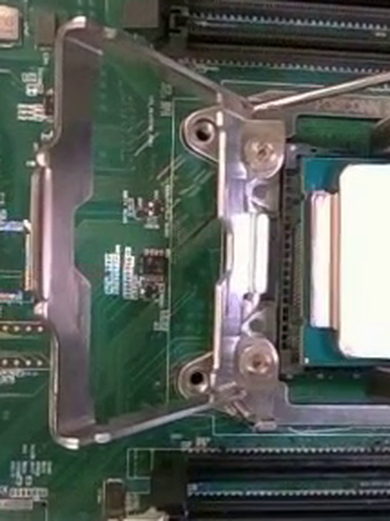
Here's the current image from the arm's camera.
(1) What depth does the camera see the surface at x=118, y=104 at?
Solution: 16.3 cm
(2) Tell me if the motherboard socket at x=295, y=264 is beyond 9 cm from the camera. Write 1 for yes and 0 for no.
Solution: 1
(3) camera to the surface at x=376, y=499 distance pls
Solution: 16.3 cm
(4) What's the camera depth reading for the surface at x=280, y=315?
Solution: 16.0 cm
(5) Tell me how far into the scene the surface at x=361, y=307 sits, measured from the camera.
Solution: 15.0 cm
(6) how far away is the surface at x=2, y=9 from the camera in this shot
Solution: 15.9 cm
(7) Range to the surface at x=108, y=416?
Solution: 16.0 cm
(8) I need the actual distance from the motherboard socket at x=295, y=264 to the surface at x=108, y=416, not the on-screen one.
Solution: 5.4 cm
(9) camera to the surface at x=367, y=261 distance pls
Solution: 15.1 cm
